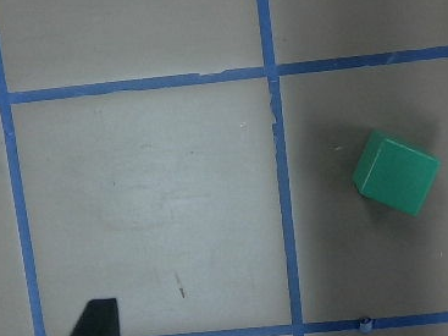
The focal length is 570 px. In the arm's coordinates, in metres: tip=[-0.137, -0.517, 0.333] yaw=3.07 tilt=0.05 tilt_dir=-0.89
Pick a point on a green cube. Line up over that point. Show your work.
Green cube: pixel (394, 174)
Spot straight below the gripper: (273, 139)
Offset right in the image ≈ 0.095 m
Offset up in the image ≈ -0.022 m
Image right, in the arm's axes = (cos(yaw), sin(yaw)) = (cos(3.07), sin(3.07)) = (-0.997, 0.072)
Image up, in the arm's axes = (-sin(yaw), cos(yaw)) = (-0.072, -0.997)
Move = offset right × image right + offset up × image up = 0.095 × (-0.997, 0.072) + (-0.022) × (-0.072, -0.997) = (-0.093, 0.029) m
Goal = tip + move = (-0.137, -0.517) + (-0.093, 0.029) = (-0.230, -0.488) m
Length of the move = √((-0.093)² + 0.029²) = 0.097 m
Lined up before the move (within 0.02 m)? 0.097 ≥ 0.02, so no
